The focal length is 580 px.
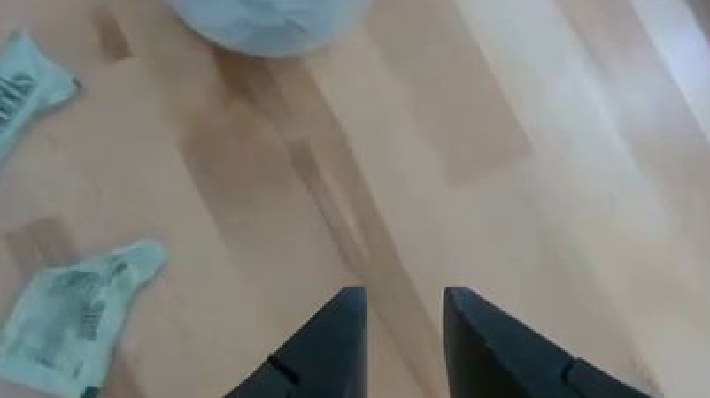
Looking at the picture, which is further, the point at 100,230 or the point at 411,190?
the point at 411,190

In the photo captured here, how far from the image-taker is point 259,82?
0.22 m

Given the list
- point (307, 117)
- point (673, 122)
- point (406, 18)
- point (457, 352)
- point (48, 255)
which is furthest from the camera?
point (673, 122)

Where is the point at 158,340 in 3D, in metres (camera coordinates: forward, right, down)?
(0.190, -0.065, 0.047)

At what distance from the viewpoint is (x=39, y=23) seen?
0.677 feet

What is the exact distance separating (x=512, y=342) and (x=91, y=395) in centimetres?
14.8

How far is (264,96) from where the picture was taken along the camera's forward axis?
0.22 meters

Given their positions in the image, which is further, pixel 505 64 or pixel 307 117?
pixel 505 64

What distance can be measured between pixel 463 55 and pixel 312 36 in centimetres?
6.9

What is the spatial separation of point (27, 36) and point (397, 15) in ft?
0.45

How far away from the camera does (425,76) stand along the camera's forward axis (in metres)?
0.24

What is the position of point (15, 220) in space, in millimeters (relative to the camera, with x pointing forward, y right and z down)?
(189, -111, 7)

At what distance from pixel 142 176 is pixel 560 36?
18.7cm

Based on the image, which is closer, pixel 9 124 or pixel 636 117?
pixel 9 124

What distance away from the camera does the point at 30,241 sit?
18.8 cm

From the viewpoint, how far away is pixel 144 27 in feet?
0.70

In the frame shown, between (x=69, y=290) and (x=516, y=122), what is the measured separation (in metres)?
0.18

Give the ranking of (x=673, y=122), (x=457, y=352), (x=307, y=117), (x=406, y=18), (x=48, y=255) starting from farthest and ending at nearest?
(x=673, y=122) > (x=406, y=18) > (x=307, y=117) > (x=48, y=255) > (x=457, y=352)

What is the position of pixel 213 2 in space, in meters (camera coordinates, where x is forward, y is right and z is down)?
(0.191, -0.046, -0.064)

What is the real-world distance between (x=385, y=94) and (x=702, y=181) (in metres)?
0.15

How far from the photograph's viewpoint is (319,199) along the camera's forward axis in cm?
21.5

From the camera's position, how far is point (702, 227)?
0.25 m

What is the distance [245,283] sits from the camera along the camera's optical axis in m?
0.20
